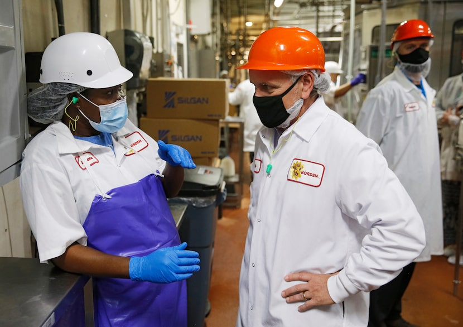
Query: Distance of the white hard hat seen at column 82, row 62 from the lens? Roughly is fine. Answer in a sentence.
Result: Seen from the camera, the white hard hat seen at column 82, row 62 lies at a depth of 1.8 meters.
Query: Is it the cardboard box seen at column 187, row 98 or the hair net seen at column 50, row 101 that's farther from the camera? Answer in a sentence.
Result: Of the cardboard box seen at column 187, row 98 and the hair net seen at column 50, row 101, the one sitting further away is the cardboard box.
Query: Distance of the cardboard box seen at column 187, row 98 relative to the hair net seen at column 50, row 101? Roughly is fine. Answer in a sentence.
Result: The vector from the hair net seen at column 50, row 101 to the cardboard box seen at column 187, row 98 has a length of 1.8 meters.
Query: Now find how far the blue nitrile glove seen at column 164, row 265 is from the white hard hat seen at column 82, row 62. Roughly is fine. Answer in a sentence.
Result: As the crow flies, the white hard hat seen at column 82, row 62 to the blue nitrile glove seen at column 164, row 265 is 0.6 meters.
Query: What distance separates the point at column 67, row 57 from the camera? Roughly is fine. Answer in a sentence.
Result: The distance between the lens and the point at column 67, row 57 is 1.8 meters.
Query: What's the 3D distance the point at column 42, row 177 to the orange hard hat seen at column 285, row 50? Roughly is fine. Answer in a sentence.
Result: The segment joining the point at column 42, row 177 and the orange hard hat seen at column 285, row 50 has a length of 0.7 meters.
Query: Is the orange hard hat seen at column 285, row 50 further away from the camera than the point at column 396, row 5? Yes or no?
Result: No
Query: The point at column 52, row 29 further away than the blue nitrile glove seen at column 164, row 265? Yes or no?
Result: Yes
